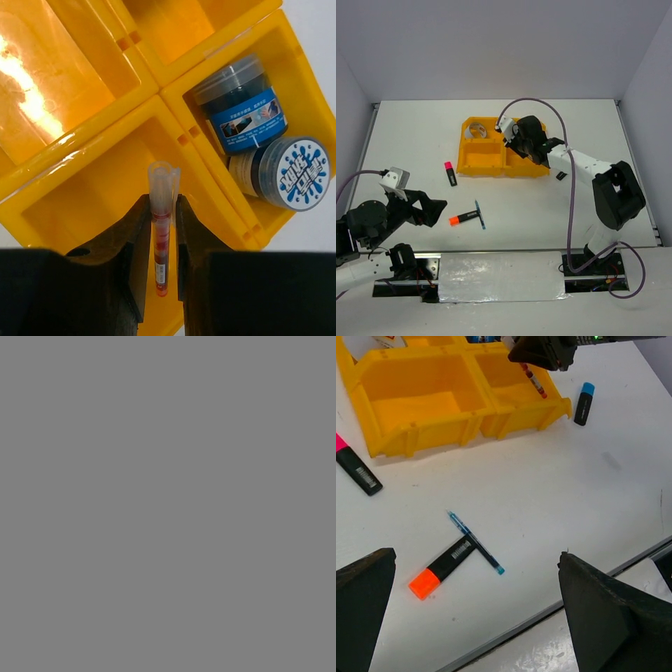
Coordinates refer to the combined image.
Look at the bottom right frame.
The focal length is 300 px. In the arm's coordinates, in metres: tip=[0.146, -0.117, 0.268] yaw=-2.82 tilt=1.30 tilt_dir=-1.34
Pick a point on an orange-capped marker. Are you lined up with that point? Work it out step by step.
Orange-capped marker: at (444, 566)
Spot straight below the gripper: (416, 613)
Offset right in the image ~ 0.028 m
Offset up in the image ~ 0.059 m
Image right, in the arm's axes = (cos(yaw), sin(yaw)) = (cos(-2.82), sin(-2.82)) = (-0.949, -0.316)
Image up, in the arm's axes = (-sin(yaw), cos(yaw)) = (0.316, -0.949)
Move = offset right * image right + offset up * image up = 0.028 * (-0.949, -0.316) + 0.059 * (0.316, -0.949) = (-0.008, -0.065) m
Target = tip + move = (0.146, -0.117) + (-0.008, -0.065) = (0.138, -0.182) m
Length of the move = sqrt((-0.008)**2 + (-0.065)**2) = 0.065 m
Lined up (within 0.02 m)? 0.065 >= 0.02, so no
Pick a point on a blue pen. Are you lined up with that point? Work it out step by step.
Blue pen: at (484, 553)
Spot straight below the gripper: (416, 613)
Offset right in the image ~ 0.086 m
Offset up in the image ~ 0.084 m
Image right, in the arm's axes = (cos(yaw), sin(yaw)) = (cos(-2.82), sin(-2.82)) = (-0.949, -0.316)
Image up, in the arm's axes = (-sin(yaw), cos(yaw)) = (0.316, -0.949)
Move = offset right * image right + offset up * image up = 0.086 * (-0.949, -0.316) + 0.084 * (0.316, -0.949) = (-0.055, -0.107) m
Target = tip + move = (0.146, -0.117) + (-0.055, -0.107) = (0.091, -0.224) m
Length of the move = sqrt((-0.055)**2 + (-0.107)**2) = 0.120 m
Lined up (within 0.02 m)? 0.120 >= 0.02, so no
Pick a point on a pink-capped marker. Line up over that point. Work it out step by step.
Pink-capped marker: at (349, 462)
Spot straight below the gripper: (416, 613)
Offset right in the image ~ -0.109 m
Offset up in the image ~ 0.188 m
Image right, in the arm's axes = (cos(yaw), sin(yaw)) = (cos(-2.82), sin(-2.82)) = (-0.949, -0.316)
Image up, in the arm's axes = (-sin(yaw), cos(yaw)) = (0.316, -0.949)
Move = offset right * image right + offset up * image up = -0.109 * (-0.949, -0.316) + 0.188 * (0.316, -0.949) = (0.163, -0.144) m
Target = tip + move = (0.146, -0.117) + (0.163, -0.144) = (0.309, -0.261) m
Length of the move = sqrt(0.163**2 + (-0.144)**2) = 0.217 m
Lined up before moving (within 0.02 m)? 0.217 >= 0.02, so no
